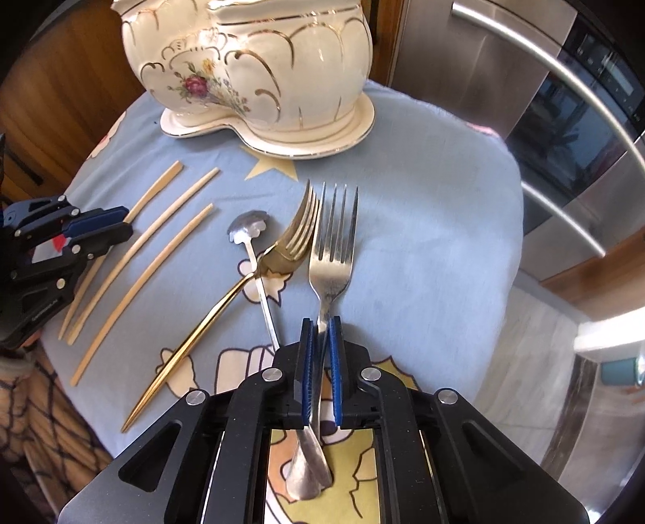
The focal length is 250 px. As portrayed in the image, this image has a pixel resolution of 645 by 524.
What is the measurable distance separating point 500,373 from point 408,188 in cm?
75.9

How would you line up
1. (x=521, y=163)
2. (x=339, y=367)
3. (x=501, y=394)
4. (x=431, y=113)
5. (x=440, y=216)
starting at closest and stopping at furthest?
(x=339, y=367) → (x=440, y=216) → (x=431, y=113) → (x=521, y=163) → (x=501, y=394)

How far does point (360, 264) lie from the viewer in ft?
0.45

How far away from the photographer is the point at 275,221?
0.14m

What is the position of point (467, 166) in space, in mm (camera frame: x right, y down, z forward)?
(112, -77, 157)

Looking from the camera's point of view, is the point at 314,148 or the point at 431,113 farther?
the point at 431,113

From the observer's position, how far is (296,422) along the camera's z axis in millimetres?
65

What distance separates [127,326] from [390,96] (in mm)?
270

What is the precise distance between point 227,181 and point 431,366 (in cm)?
17.2

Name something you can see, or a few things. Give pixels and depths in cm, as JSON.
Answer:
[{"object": "small silver spoon", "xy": [246, 226], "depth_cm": 14.2}, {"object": "gold fork", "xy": [226, 298], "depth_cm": 12.9}, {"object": "silver fork", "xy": [333, 242], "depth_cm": 13.7}, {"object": "holder", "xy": [262, 73], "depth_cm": 8.4}]

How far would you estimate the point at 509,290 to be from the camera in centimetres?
13.2

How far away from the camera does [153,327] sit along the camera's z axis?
0.407ft

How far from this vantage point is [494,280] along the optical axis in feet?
0.43

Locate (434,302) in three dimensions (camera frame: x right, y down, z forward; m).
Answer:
(0.063, 0.020, 0.129)

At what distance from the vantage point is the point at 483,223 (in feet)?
0.47

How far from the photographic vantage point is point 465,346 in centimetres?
12.1

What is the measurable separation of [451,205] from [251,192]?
0.13m

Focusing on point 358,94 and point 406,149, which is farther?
point 406,149
